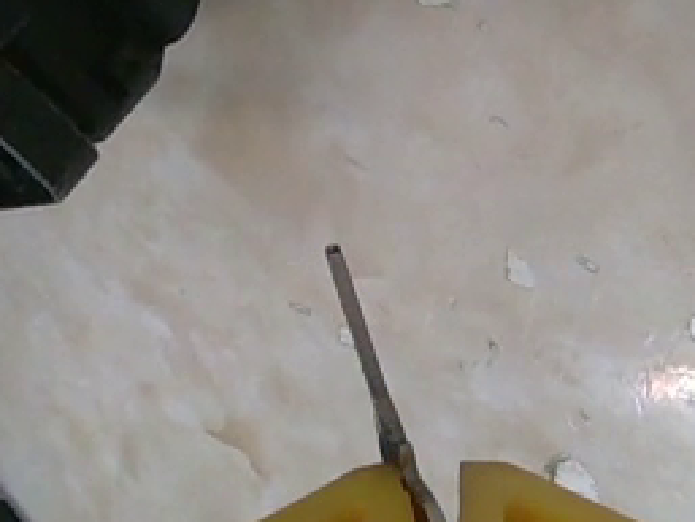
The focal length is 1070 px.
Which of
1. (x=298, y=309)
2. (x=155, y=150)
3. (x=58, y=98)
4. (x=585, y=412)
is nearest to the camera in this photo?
(x=58, y=98)

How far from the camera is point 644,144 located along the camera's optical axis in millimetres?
169

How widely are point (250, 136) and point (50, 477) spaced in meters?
0.19

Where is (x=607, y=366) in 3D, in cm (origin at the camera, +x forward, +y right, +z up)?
(18.7, 4.5, -1.8)

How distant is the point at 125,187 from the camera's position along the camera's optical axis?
0.985 feet

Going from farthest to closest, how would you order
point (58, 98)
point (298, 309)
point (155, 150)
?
point (155, 150), point (298, 309), point (58, 98)

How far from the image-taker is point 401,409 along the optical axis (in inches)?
9.12

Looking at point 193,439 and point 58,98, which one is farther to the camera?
point 193,439

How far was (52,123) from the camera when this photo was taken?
0.16m

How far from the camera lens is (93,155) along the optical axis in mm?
170

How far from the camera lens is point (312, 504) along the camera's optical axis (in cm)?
8.6

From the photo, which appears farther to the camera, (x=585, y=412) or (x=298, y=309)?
(x=298, y=309)

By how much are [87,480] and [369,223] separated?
0.18 meters

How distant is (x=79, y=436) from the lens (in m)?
0.36

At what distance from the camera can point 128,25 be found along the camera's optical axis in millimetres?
179

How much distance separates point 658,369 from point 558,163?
0.126ft

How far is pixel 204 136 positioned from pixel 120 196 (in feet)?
0.16

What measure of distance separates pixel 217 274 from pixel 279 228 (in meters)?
0.03

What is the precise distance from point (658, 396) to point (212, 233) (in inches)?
5.10

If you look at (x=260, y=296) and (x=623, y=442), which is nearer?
(x=623, y=442)

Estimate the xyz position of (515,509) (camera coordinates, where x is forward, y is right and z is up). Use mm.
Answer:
(84, 13, -19)

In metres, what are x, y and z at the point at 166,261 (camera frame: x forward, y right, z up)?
(0.292, -0.048, 0.001)

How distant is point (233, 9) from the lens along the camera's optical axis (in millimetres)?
244
